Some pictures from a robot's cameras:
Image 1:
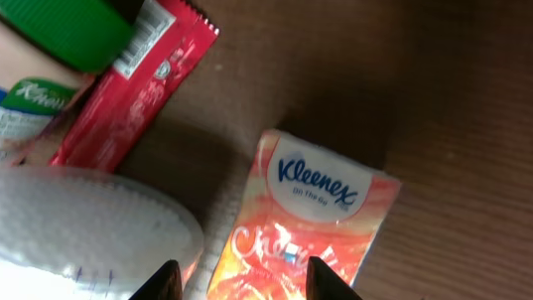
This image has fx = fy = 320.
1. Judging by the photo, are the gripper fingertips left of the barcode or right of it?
right
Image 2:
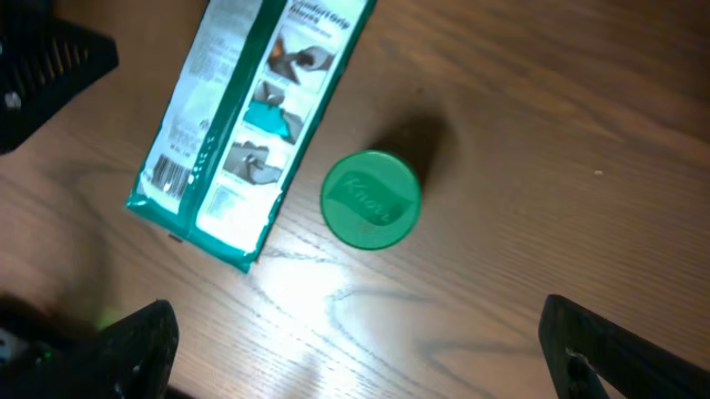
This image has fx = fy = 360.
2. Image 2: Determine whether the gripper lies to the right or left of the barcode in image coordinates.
right
